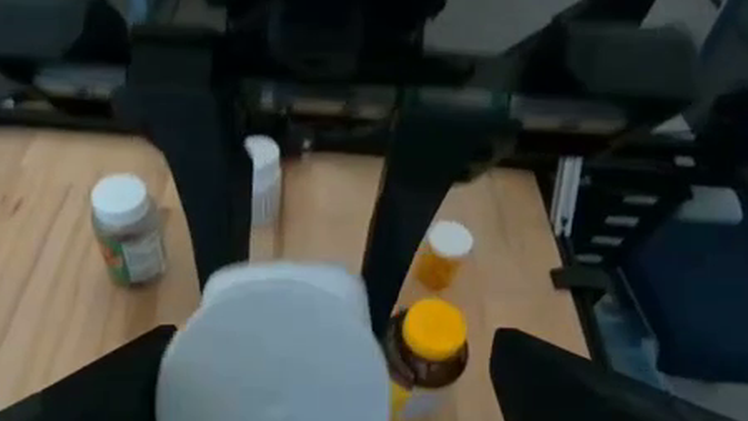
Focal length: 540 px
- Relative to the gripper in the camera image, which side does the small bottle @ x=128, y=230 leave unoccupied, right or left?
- right
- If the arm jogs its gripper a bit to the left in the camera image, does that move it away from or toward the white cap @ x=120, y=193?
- toward
